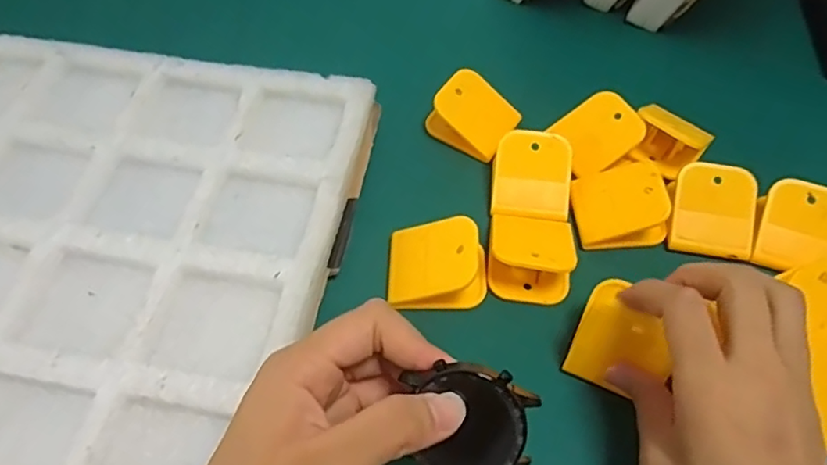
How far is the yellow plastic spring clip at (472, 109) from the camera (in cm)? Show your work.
Edge pixels: (437, 91), (501, 140)
Real span ~ 5.4 cm
Span in pixels = sqrt((501 - 437)**2 + (140 - 91)**2) = 81 px
Focal length ~ 600 px
Depth = focal length * real span / span in pixels = 600 * 5.4 / 81 = 40.0 cm
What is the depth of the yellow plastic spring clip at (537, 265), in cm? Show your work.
Edge pixels: (532, 217), (532, 304)
Real span ~ 5.0 cm
Span in pixels = 304 - 217 = 87 px
Depth = focal length * real span / span in pixels = 600 * 5.0 / 87 = 34.5 cm
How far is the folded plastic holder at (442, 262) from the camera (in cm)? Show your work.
Edge pixels: (389, 262), (485, 262)
Real span ~ 5.4 cm
Span in pixels = 485 - 389 = 96 px
Depth = focal length * real span / span in pixels = 600 * 5.4 / 96 = 33.8 cm
